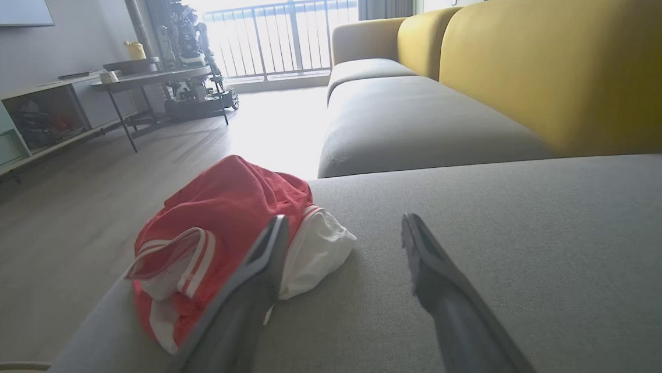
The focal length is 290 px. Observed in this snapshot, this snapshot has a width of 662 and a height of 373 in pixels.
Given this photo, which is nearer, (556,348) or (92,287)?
(556,348)

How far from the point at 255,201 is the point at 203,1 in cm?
391.0

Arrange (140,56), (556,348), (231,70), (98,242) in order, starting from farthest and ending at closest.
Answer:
(231,70), (140,56), (98,242), (556,348)

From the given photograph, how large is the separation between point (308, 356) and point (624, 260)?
31.6cm

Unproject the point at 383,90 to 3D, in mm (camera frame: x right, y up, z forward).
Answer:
(216, 398, 1164)

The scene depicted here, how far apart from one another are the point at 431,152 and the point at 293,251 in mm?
489

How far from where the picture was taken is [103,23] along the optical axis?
248.0cm

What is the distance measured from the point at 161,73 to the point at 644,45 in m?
2.609

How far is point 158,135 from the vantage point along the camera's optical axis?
7.583ft

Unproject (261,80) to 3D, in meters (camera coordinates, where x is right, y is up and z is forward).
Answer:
(-0.875, 1.335, 3.585)

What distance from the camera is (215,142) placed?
6.555 ft

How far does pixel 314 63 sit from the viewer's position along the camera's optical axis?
139.77 inches

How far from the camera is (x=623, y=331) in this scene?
0.208 meters

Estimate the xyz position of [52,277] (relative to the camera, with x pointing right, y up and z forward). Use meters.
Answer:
(-0.941, -0.309, 0.957)

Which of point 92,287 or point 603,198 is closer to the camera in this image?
point 603,198

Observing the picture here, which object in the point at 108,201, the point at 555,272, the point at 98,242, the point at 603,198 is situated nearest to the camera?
the point at 555,272

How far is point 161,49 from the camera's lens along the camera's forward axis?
8.165ft

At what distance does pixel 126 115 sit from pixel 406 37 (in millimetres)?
2343

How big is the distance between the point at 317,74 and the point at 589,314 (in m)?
3.610

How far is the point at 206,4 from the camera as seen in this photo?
3239mm

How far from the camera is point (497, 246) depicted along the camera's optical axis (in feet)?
0.990

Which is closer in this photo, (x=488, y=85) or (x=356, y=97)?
(x=488, y=85)

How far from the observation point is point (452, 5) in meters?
1.905
